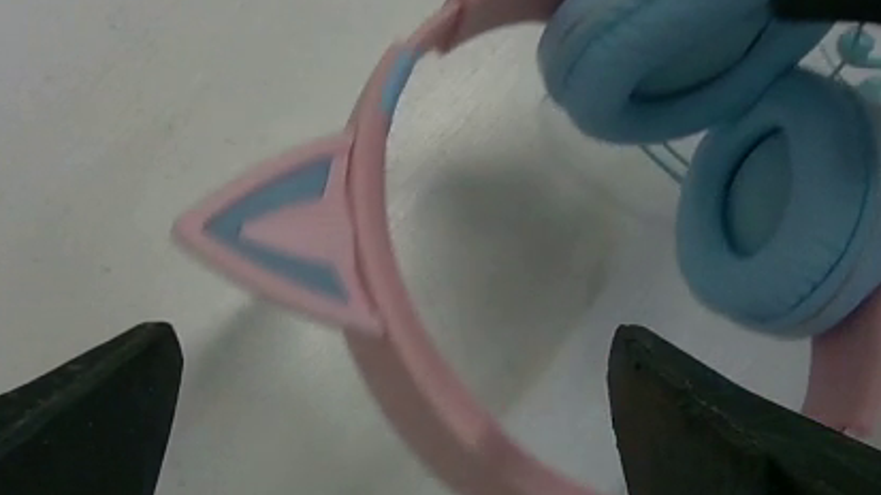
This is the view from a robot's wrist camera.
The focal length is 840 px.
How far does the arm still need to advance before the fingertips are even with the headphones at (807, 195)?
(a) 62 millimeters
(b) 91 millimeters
b
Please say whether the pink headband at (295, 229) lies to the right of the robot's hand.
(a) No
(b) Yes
a
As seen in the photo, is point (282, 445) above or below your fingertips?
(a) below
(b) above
a
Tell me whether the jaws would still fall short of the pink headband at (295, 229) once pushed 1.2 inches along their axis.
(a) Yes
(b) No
a
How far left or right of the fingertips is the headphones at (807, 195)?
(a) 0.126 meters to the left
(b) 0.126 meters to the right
b
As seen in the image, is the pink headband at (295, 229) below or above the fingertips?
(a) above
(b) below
a
